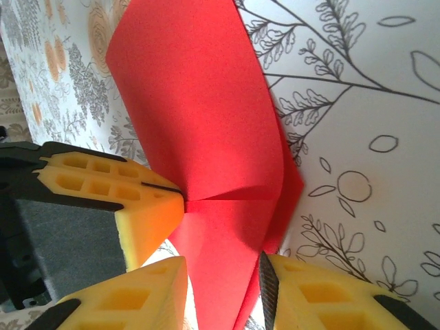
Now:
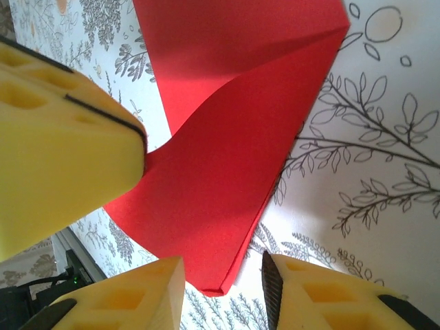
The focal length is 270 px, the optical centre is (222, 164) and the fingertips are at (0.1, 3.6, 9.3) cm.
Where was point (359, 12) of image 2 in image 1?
[329, 167]
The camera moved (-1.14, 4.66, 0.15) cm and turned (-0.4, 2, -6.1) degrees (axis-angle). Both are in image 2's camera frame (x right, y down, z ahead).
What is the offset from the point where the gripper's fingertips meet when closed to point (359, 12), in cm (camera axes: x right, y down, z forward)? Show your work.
Match in image 1: (329, 167)
Lens distortion: small
With the camera's turn undone = (329, 167) rotated by (0.4, -2, 6.1) degrees = (317, 176)
Disparity in y = 176 − 12 = 164 px
Pixels from centre = 176 − 164 = 12 px
Depth = (focal length × move down − pixels from centre × move ahead) / disparity = (270 × 4.66 − 12 × 0.15) / 164 = (1258.2 − 1.8) / 164 = 1256.4 / 164 = 7.7 cm
Right of the camera = (x − centre x) × depth / focal length = (359 − 222) × 7.7 / 270 = 3.9 cm
Down from the camera = (y − centre y) × depth / focal length = (12 − 164) × 7.7 / 270 = -4.3 cm
Offset = (right, down, depth) − fingertips = (3.9, -4.3, 7.7) − (0.1, 3.6, 9.3) = (3.8, -7.9, -1.6) cm
Between the fingers? no
